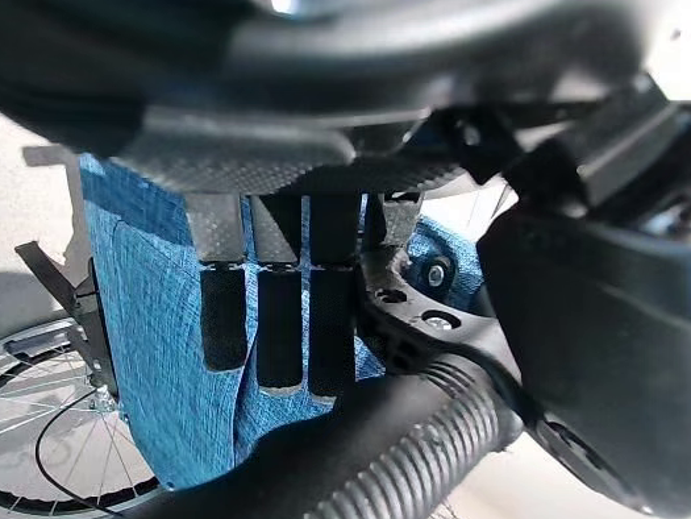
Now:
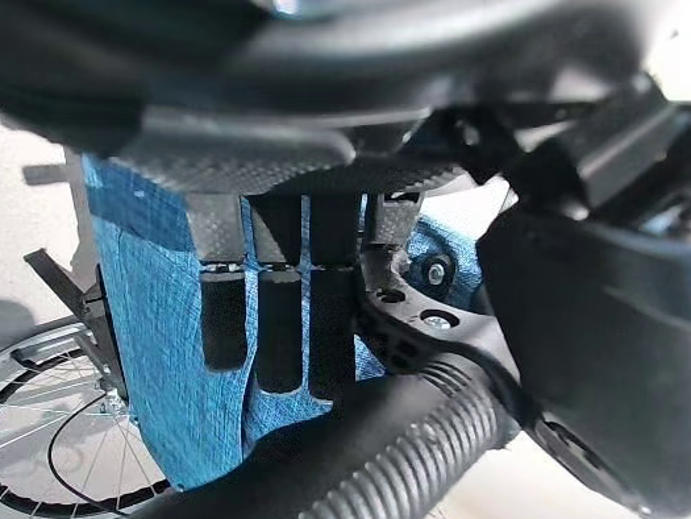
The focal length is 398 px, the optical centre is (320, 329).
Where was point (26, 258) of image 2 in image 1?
[18, 250]
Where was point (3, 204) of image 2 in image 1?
out of view
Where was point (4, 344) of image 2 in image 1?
out of view
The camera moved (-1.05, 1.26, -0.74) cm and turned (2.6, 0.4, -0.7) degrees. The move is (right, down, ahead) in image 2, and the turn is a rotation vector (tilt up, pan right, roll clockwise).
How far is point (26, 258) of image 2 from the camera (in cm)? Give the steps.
Same point in image 1: (18, 250)
Lens distortion: small
Without the rotation = (18, 250) rotated by (-2.6, -0.4, 0.7) degrees = (17, 265)
Shift in x = 17 - 26 = -9 px, too small to triangulate
Estimated depth: about 70.3 cm
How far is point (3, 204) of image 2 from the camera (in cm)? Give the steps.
Same point in image 1: out of view, so can't triangulate
Estimated depth: about 65.6 cm
